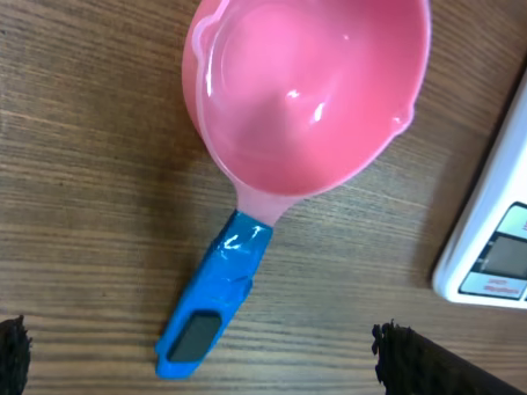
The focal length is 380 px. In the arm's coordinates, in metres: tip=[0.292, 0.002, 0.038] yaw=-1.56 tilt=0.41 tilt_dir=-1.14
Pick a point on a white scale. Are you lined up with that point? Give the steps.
White scale: at (510, 260)
Spot straight below the gripper: (156, 258)
Offset right in the image ≈ 0.195 m
Offset up in the image ≈ -0.023 m
Image right, in the arm's axes = (cos(yaw), sin(yaw)) = (cos(-1.56), sin(-1.56)) = (0.011, -1.000)
Image up, in the arm's axes = (-sin(yaw), cos(yaw)) = (1.000, 0.011)
Move = offset right × image right + offset up × image up = 0.195 × (0.011, -1.000) + (-0.023) × (1.000, 0.011) = (-0.021, -0.195) m
Target = tip + move = (0.292, 0.002) + (-0.021, -0.195) = (0.271, -0.193) m
Distance to move = √((-0.021)² + (-0.195)²) = 0.196 m
Lined up (within 0.02 m)? 0.196 ≥ 0.02, so no
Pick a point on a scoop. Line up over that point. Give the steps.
Scoop: at (305, 67)
Spot straight below the gripper: (156, 258)
Offset right in the image ≈ 0.054 m
Offset up in the image ≈ 0.070 m
Image right, in the arm's axes = (cos(yaw), sin(yaw)) = (cos(-1.56), sin(-1.56)) = (0.011, -1.000)
Image up, in the arm's axes = (-sin(yaw), cos(yaw)) = (1.000, 0.011)
Move = offset right × image right + offset up × image up = 0.054 × (0.011, -1.000) + 0.070 × (1.000, 0.011) = (0.071, -0.053) m
Target = tip + move = (0.292, 0.002) + (0.071, -0.053) = (0.363, -0.051) m
Distance to move = √(0.071² + (-0.053)²) = 0.089 m
Lined up before the move (within 0.02 m)? 0.089 ≥ 0.02, so no
